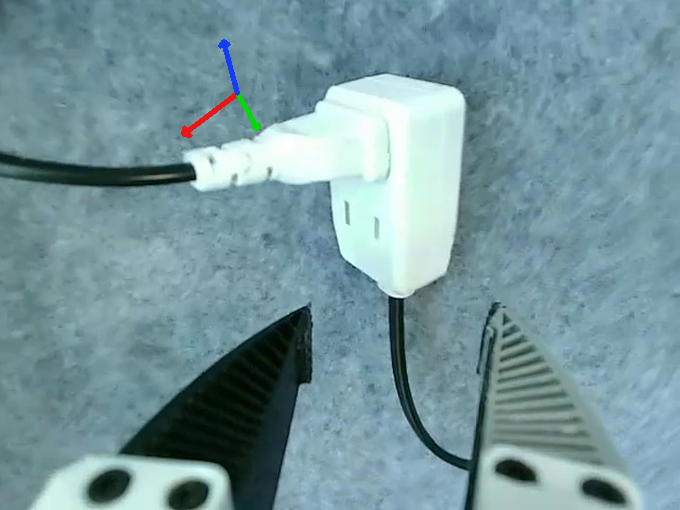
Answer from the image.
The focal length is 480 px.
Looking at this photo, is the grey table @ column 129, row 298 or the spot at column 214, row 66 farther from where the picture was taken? the grey table @ column 129, row 298
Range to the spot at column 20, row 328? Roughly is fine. 0.15 meters
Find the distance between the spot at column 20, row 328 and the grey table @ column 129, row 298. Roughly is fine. 0.04 meters
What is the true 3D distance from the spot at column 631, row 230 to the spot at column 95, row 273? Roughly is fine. 0.17 meters
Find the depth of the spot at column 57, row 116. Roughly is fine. 0.12 meters
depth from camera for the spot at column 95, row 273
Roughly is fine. 0.14 meters
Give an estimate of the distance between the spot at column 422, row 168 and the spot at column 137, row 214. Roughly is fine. 0.08 meters
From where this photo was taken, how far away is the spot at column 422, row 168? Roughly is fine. 0.10 meters
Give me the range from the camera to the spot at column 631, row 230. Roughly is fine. 0.16 meters
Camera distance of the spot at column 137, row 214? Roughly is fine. 0.14 meters
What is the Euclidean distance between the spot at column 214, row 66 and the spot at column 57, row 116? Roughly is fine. 0.04 meters
